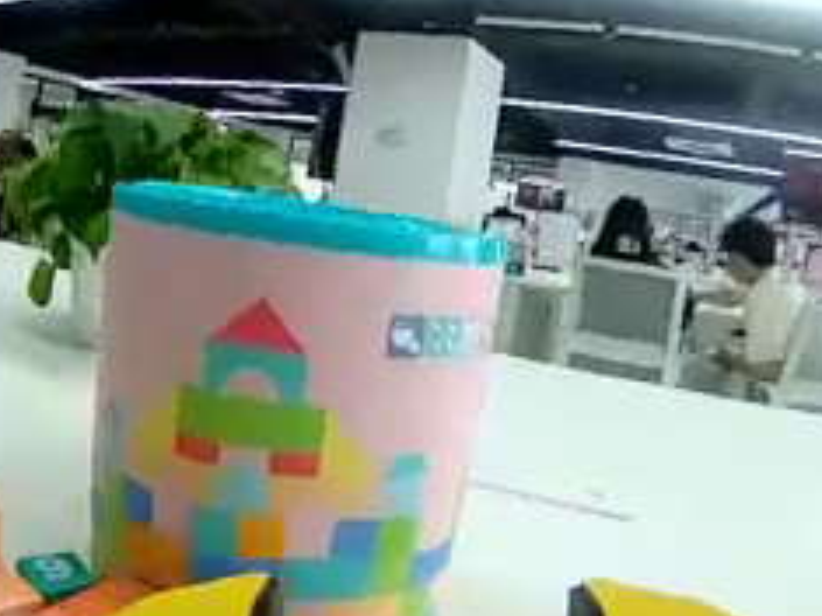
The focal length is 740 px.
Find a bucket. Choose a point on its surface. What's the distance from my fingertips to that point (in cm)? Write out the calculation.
Where the fingertips would meet: at (460, 556), depth: about 12.8 cm
Bucket: at (288, 344), depth: about 27.9 cm
Forward = object depth - fingertip depth = 27.9 - 12.8 = 15.1 cm
Right of the fingertips: about -5.4 cm
Down from the fingertips: about -2.2 cm
Straight-line distance = sqrt(forward^2 + right^2 + down^2) = sqrt(15.1^2 + (-5.4)^2 + (-2.2)^2) = 16.2 cm
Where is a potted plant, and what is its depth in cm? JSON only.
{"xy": [110, 145], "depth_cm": 71.3}
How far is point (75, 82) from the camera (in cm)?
577.6
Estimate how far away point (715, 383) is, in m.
2.84
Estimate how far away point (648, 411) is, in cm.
90.0
